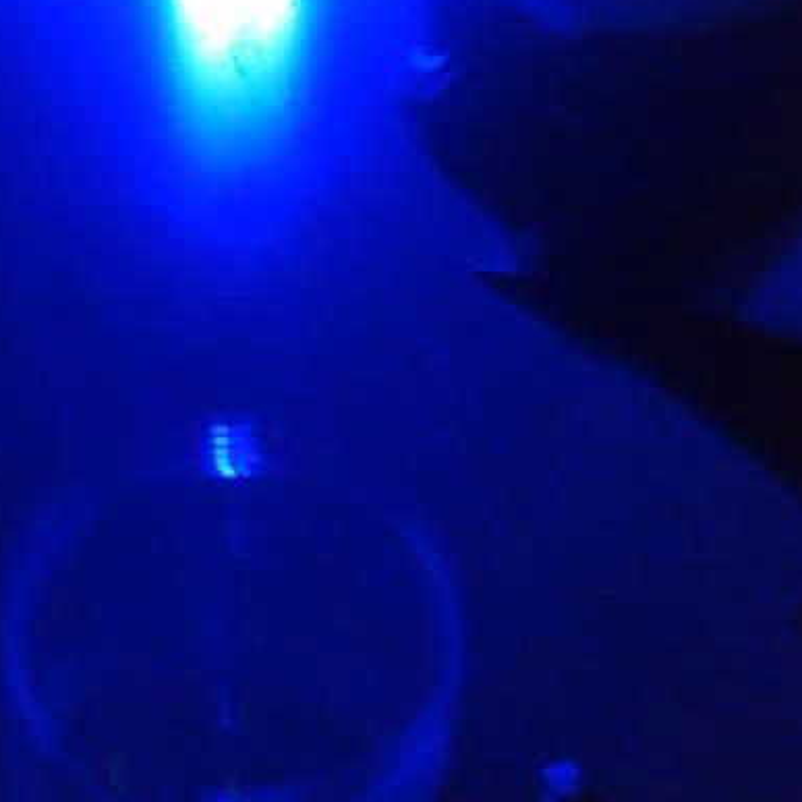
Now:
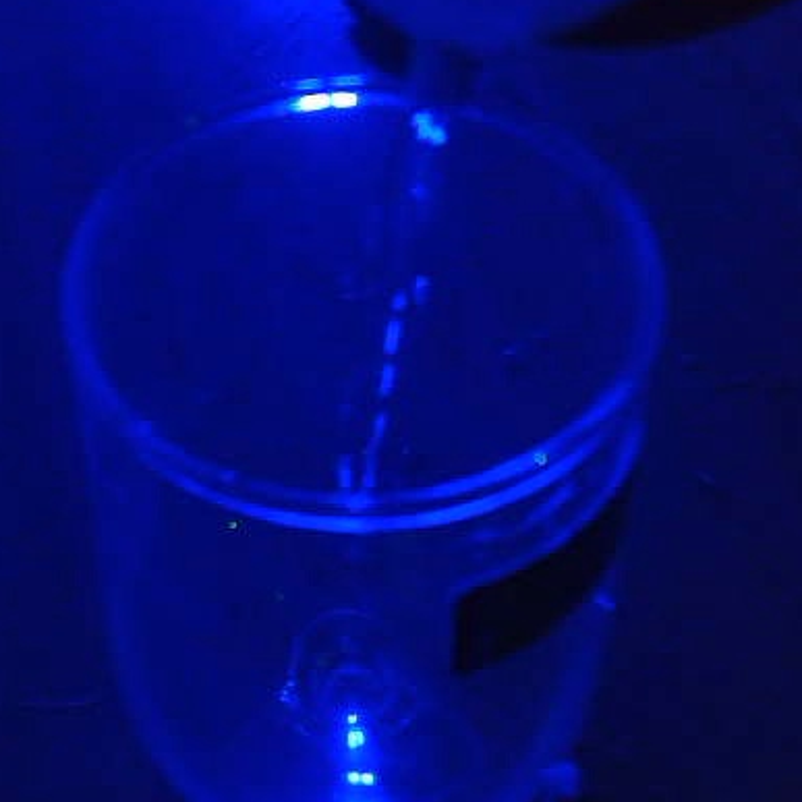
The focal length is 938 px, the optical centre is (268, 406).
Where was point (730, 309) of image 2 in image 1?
[584, 542]
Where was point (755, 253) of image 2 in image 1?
[606, 492]
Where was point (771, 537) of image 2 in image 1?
[617, 763]
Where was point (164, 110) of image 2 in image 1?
[88, 314]
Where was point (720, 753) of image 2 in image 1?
out of view
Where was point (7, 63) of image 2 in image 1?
out of view
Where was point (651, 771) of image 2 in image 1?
out of view
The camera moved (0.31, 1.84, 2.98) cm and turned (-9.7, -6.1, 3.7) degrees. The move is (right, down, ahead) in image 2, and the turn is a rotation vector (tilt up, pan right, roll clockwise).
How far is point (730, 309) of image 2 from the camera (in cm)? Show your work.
In image 1: (584, 542)
Lens distortion: small
Corrected for the turn = (584, 542) rotated by (9.7, 6.1, -3.7) degrees = (700, 360)
Disparity in y = 360 - 309 = 51 px
Pixels from centre = 360 - 406 = -46 px
Depth = (focal length * move down - pixels from centre * move ahead) / disparity = (938 * 1.84 - (-46) * 2.98) / 51 = (1725.92 - (-137.08)) / 51 = 1863 / 51 = 36.5 cm
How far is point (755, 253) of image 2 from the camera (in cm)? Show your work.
In image 1: (606, 492)
Lens distortion: small
Corrected for the turn = (606, 492) rotated by (9.7, 6.1, -3.7) degrees = (724, 307)
Disparity in y = 307 - 253 = 54 px
Pixels from centre = 307 - 406 = -99 px
Depth = (focal length * move down - pixels from centre * move ahead) / disparity = (938 * 1.84 - (-99) * 2.98) / 54 = (1725.92 - (-295.02)) / 54 = 2020.94 / 54 = 37.4 cm
